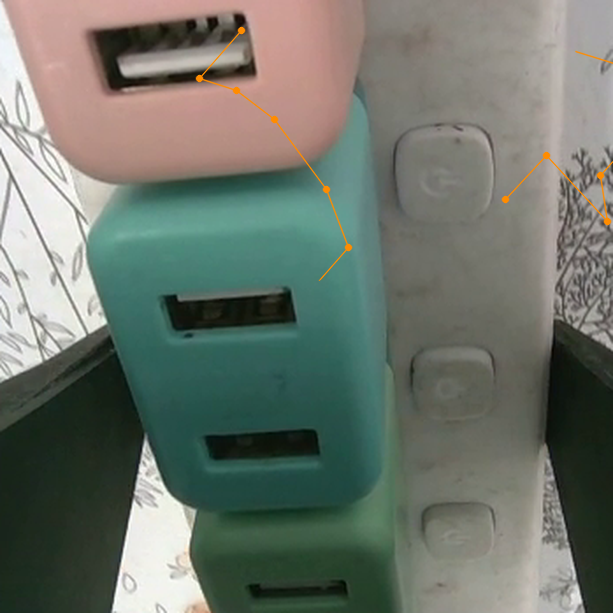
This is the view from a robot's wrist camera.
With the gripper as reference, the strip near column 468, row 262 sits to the right.
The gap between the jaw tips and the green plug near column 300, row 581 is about 0.060 m.
